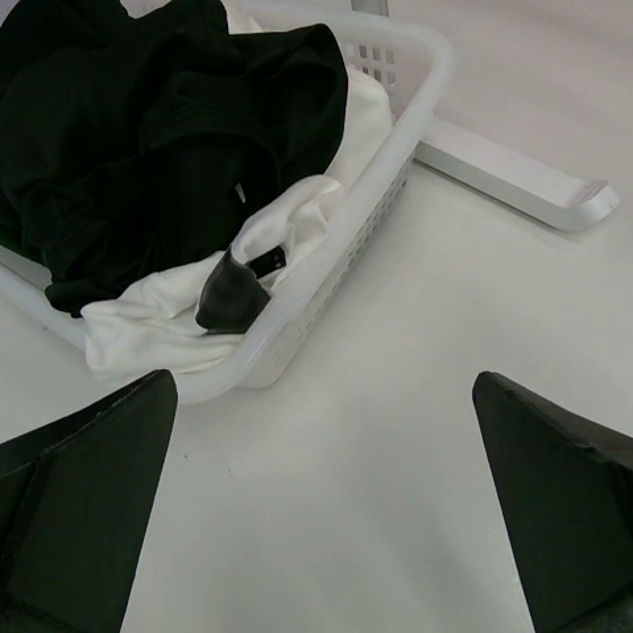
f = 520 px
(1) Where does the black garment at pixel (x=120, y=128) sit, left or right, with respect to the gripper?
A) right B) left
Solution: B
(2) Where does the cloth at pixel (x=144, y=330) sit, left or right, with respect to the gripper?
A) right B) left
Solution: B
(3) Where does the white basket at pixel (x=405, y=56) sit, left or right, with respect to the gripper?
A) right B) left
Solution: A
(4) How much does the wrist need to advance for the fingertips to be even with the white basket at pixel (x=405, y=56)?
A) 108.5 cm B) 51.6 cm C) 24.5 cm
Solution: C
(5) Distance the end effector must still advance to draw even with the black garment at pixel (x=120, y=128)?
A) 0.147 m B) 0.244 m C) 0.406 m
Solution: A
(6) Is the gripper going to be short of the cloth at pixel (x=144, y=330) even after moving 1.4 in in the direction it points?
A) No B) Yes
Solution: B
